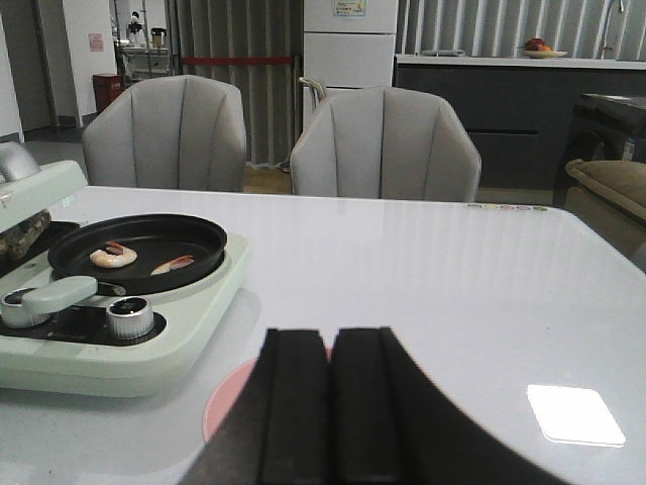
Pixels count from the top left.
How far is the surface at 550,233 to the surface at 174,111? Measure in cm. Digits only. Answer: 115.9
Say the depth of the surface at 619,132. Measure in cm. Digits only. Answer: 176.5
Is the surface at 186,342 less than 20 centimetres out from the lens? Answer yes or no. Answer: No.
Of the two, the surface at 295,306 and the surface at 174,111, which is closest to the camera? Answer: surface at 295,306
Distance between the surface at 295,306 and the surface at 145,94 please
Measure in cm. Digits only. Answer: 118.5
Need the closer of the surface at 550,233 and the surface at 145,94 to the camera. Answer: surface at 550,233
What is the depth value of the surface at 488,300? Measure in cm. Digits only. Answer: 57.2
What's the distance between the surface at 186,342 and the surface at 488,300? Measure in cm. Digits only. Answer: 35.2
